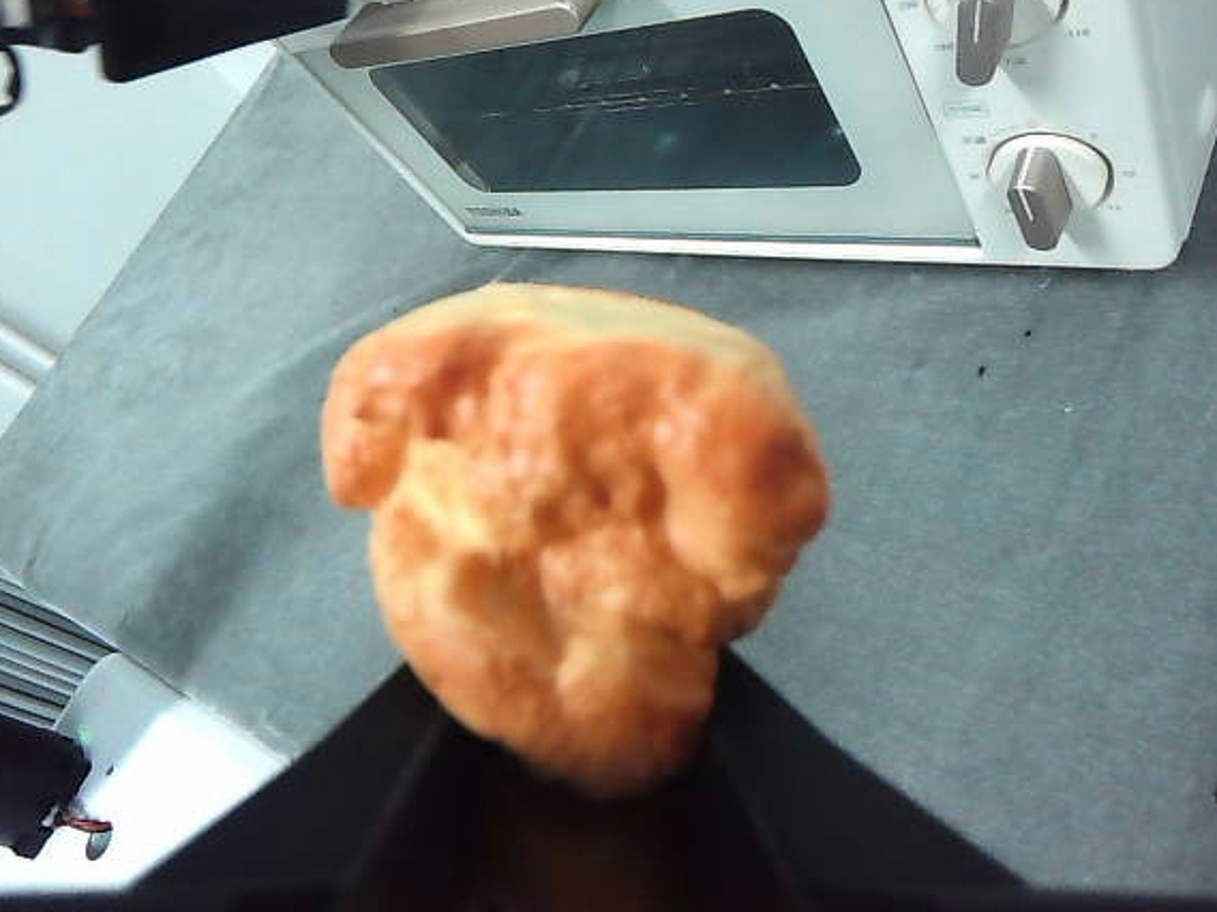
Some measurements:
the bread depth (centimeters) ... 8
the bread width, estimated (centimeters) ... 4
3D dist the bread near (x=575, y=521) to the grey table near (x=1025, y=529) (centimeters) ... 30
